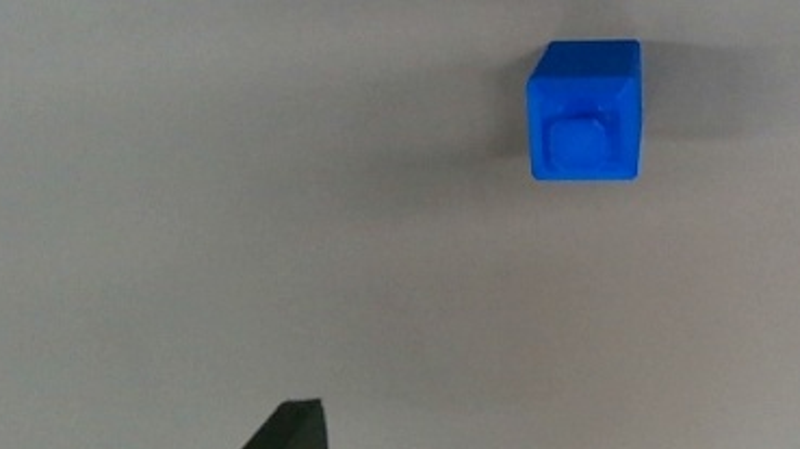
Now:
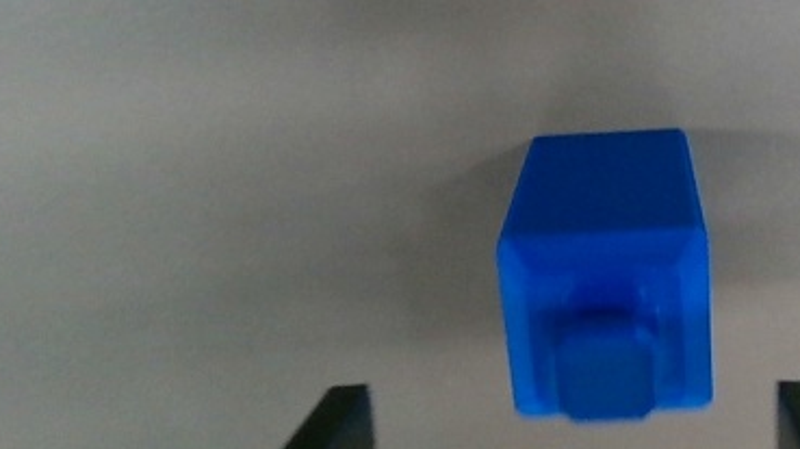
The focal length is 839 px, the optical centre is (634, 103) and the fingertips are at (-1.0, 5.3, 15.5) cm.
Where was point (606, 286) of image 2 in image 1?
[582, 104]
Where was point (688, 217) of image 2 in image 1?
[630, 72]
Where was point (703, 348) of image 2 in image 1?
[632, 143]
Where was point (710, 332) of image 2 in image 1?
[639, 140]
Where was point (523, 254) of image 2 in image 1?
[540, 88]
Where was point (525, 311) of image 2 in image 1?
[540, 118]
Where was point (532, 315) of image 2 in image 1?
[543, 120]
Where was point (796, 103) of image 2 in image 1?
[706, 27]
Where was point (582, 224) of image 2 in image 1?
[572, 75]
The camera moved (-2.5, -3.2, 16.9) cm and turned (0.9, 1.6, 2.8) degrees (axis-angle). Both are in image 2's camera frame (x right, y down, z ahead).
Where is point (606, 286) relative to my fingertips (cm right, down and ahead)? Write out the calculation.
Same point in image 1: (582, 104)
Lens distortion: small
Without the rotation = (582, 104) rotated by (-0.9, -1.6, -2.8) degrees = (559, 120)
Disparity in y = 120 - 286 = -166 px
Pixels from centre = 120 - 103 = 17 px
Depth = (focal length * move down - pixels from centre * move ahead) / disparity = (839 * (-3.2) - 17 * 16.9) / (-166) = (-2684.8 - 287.3) / (-166) = -2972.1 / (-166) = 17.9 cm
Right of the camera = (x - centre x) * depth / focal length = (606 - 634) * 17.9 / 839 = -0.6 cm
Down from the camera = (y - centre y) * depth / focal length = (286 - 103) * 17.9 / 839 = 3.9 cm
From the fingertips = (right, down, depth) - fingertips = (-0.6, 3.9, 17.9) - (-1.0, 5.3, 15.5) = (0.4, -1.4, 2.4) cm
Would closing now pinch that exact spot? no
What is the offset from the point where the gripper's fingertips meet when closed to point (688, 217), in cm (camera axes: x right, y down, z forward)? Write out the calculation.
Same point in image 1: (630, 72)
Lens distortion: small
Without the rotation = (630, 72) rotated by (-0.9, -1.6, -2.8) degrees = (605, 86)
Disparity in y = 86 - 217 = -131 px
Pixels from centre = 86 - 103 = -17 px
Depth = (focal length * move down - pixels from centre * move ahead) / disparity = (839 * (-3.2) - (-17) * 16.9) / (-131) = (-2684.8 - (-287.3)) / (-131) = -2397.5 / (-131) = 18.3 cm
Right of the camera = (x - centre x) * depth / focal length = (688 - 634) * 18.3 / 839 = 1.2 cm
Down from the camera = (y - centre y) * depth / focal length = (217 - 103) * 18.3 / 839 = 2.5 cm
From the fingertips = (right, down, depth) - fingertips = (1.2, 2.5, 18.3) - (-1.0, 5.3, 15.5) = (2.2, -2.8, 2.8) cm
Would closing now pinch that exact spot? no
